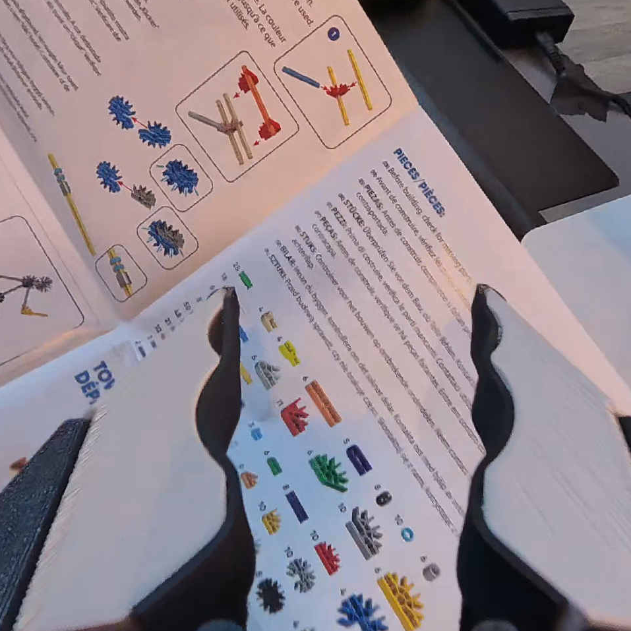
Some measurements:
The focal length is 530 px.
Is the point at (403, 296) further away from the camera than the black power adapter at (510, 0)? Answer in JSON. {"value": false}
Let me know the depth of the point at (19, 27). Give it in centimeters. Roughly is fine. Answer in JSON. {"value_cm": 22}
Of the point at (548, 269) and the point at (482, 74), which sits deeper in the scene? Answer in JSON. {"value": "point at (482, 74)"}
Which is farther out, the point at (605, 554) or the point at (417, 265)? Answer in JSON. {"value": "point at (417, 265)"}
